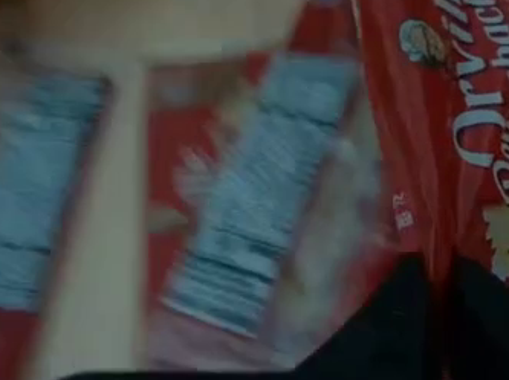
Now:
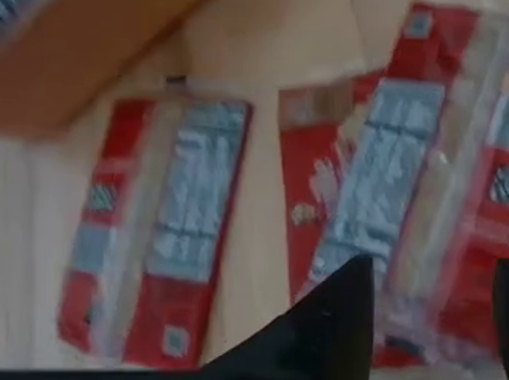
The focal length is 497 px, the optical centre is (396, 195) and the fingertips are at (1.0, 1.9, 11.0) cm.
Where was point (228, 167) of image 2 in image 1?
[72, 158]
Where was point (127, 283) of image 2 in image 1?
out of view
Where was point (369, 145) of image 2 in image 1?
[255, 133]
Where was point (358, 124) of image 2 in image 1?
[244, 107]
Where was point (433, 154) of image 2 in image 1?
[339, 145]
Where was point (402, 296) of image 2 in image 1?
[288, 331]
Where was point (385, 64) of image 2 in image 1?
[284, 41]
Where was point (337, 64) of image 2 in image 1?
[226, 38]
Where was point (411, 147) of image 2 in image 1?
[310, 135]
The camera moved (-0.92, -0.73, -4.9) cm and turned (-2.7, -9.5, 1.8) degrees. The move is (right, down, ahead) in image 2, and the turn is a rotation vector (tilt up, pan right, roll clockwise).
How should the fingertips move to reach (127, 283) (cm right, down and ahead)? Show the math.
In image 1: out of view, so can't triangulate
Depth ≈ 28.3 cm
Right of the camera ≈ -15.5 cm
Down from the camera ≈ 5.0 cm
From the fingertips = (right, down, depth) - fingertips = (-15.5, 5.0, 28.3) - (1.0, 1.9, 11.0) = (-16.5, 3.1, 17.3) cm
Is that point where the fingertips would close? no
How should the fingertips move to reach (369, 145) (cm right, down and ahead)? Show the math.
In image 1: (255, 133)
Lens distortion: small
Corrected for the turn = (255, 133) rotated by (2.7, 9.5, -1.8) degrees = (338, 115)
Shift in x = 338 - 369 = -31 px
Pixels from centre = 338 - 396 = -58 px
Depth = (focal length · move right - pixels from centre · move ahead) / shift = (497 · (-0.92) - (-58) · (-4.9)) / (-31) = (-457.24 - 284.2) / (-31) = -741.44 / (-31) = 23.9 cm
Right of the camera = (x - centre x) · depth / focal length = (369 - 396) · 23.9 / 497 = -1.3 cm
Down from the camera = (y - centre y) · depth / focal length = (145 - 195) · 23.9 / 497 = -2.4 cm
From the fingertips = (right, down, depth) - fingertips = (-1.3, -2.4, 23.9) - (1.0, 1.9, 11.0) = (-2.3, -4.3, 12.9) cm
Is that point where the fingertips would close? no
